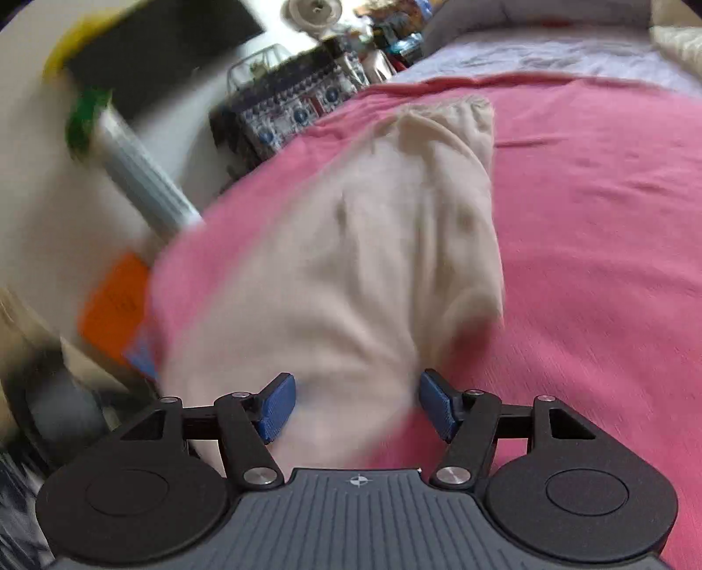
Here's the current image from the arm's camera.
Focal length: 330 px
the spot at pixel (376, 424) vs the spot at pixel (402, 281), which is further away
the spot at pixel (402, 281)

hey which is further back, the beige garment at pixel (373, 263) or the spot at pixel (155, 136)
the spot at pixel (155, 136)

Estimate the distance between the camera and the spot at pixel (370, 221).
217 mm

